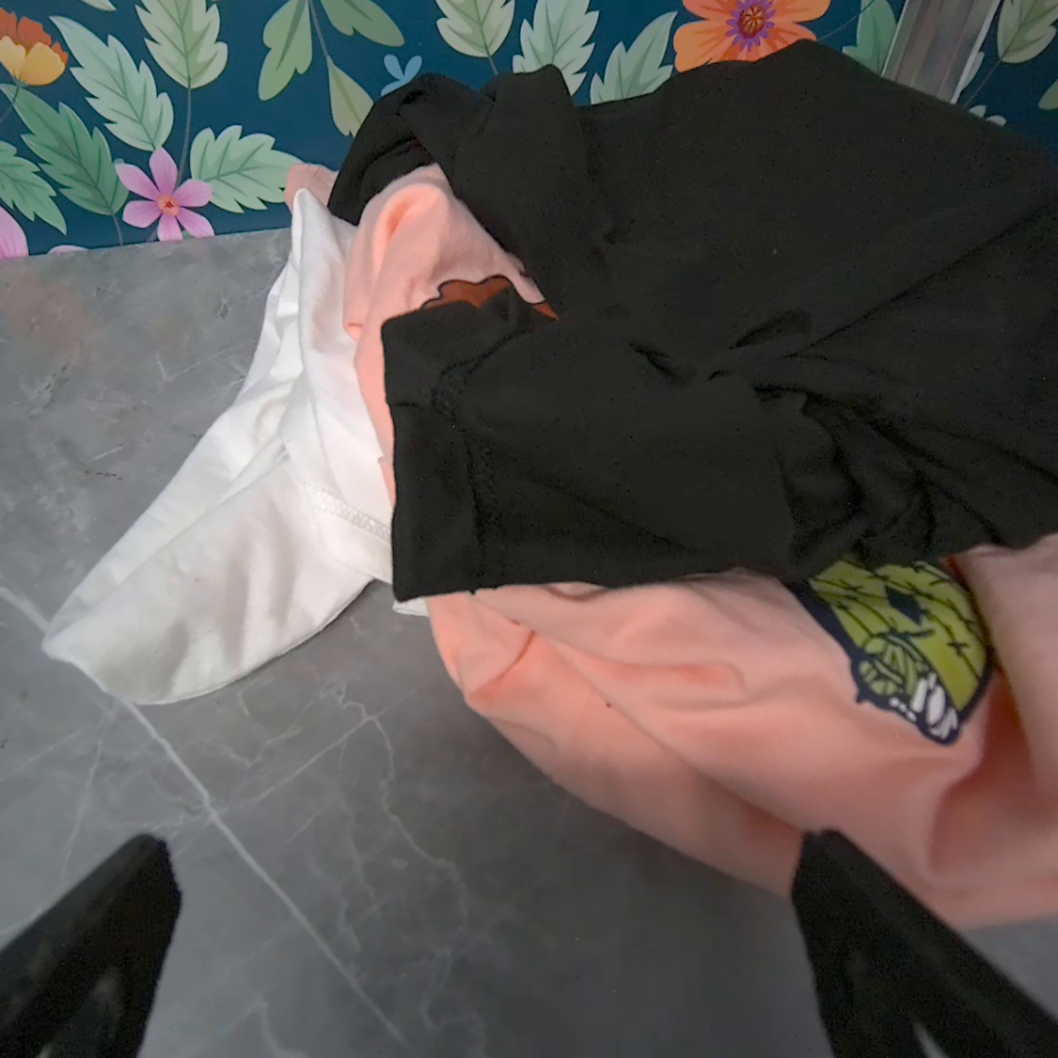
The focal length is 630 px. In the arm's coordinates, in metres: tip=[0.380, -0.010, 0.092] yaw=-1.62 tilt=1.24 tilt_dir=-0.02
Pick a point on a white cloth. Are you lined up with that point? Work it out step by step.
White cloth: at (255, 545)
Going straight down, the gripper lands at: (503, 970)
Gap right in the picture ≈ -0.074 m
Gap up in the picture ≈ 0.102 m
Picture right, in the arm's axes = (cos(yaw), sin(yaw)) = (cos(-1.62), sin(-1.62)) = (-0.049, -0.999)
Picture up, in the arm's axes = (-sin(yaw), cos(yaw)) = (0.999, -0.049)
Move = gap right × picture right + gap up × picture up = -0.074 × (-0.049, -0.999) + 0.102 × (0.999, -0.049) = (0.106, 0.069) m
Goal = tip + move = (0.380, -0.010) + (0.106, 0.069) = (0.486, 0.059) m
Length of the move = √(0.106² + 0.069²) = 0.126 m
Lined up (within 0.02 m)? 0.126 ≥ 0.02, so no
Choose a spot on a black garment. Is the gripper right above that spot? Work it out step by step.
Black garment: at (876, 345)
Going straight down, the gripper lands at: (503, 970)
Gap right in the picture ≈ 0.105 m
Gap up in the picture ≈ 0.111 m
Picture right, in the arm's axes = (cos(yaw), sin(yaw)) = (cos(-1.62), sin(-1.62)) = (-0.049, -0.999)
Picture up, in the arm's axes = (-sin(yaw), cos(yaw)) = (0.999, -0.049)
Move = gap right × picture right + gap up × picture up = 0.105 × (-0.049, -0.999) + 0.111 × (0.999, -0.049) = (0.106, -0.110) m
Goal = tip + move = (0.380, -0.010) + (0.106, -0.110) = (0.486, -0.120) m
Length of the move = √(0.106² + (-0.110)²) = 0.153 m
Lined up (within 0.02 m)? 0.153 ≥ 0.02, so no
